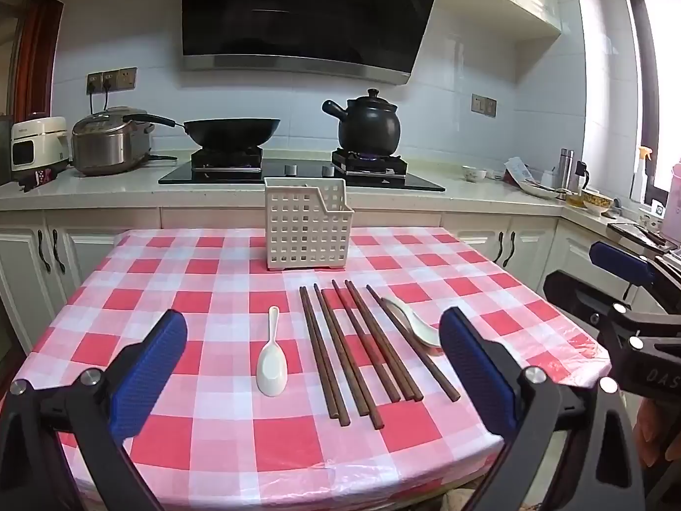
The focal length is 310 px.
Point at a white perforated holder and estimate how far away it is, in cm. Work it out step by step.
Position in the image: (307, 225)
Edge pixels: (265, 224), (351, 222)
Size in the image = √((351 − 265)² + (224 − 222)²) = 86 px
Physical size ≈ 14.4 cm
Depth = focal length × physical size ÷ size in the image = 310 × 14.4 ÷ 86 = 51.9 cm
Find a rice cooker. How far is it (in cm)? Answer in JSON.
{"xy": [110, 143], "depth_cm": 77.6}
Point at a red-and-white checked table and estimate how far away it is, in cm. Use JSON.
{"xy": [196, 267], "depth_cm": 51.0}
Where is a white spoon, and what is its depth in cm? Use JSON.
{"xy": [271, 361], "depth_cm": 29.2}
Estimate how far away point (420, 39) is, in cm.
98.1
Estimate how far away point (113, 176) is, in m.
0.804
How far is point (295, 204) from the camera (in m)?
0.488
